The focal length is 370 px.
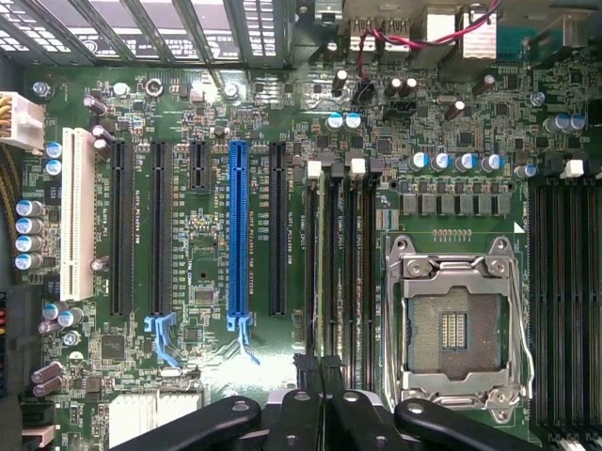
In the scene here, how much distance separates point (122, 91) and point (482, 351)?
241 millimetres

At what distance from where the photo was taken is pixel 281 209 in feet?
0.652

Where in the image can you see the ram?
(321, 264)

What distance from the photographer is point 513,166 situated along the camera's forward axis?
8.11 inches

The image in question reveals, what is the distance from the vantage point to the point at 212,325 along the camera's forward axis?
0.647 feet

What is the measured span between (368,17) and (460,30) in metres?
0.045

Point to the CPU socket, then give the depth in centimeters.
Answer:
(452, 329), 20.0 centimeters

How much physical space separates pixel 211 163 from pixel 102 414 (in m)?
0.145

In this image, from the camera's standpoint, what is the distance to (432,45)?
0.173 metres

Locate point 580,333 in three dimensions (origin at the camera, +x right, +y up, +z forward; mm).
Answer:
(156, -58, 204)

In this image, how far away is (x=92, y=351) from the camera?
194 mm

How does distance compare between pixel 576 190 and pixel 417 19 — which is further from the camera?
pixel 576 190

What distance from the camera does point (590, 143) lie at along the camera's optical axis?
209mm

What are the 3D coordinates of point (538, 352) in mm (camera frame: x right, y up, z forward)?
(132, -68, 202)

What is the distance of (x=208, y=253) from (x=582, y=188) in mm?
210

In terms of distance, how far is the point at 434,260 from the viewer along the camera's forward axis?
0.199 m

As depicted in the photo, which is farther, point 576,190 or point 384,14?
point 576,190

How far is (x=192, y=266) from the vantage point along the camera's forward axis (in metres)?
0.198
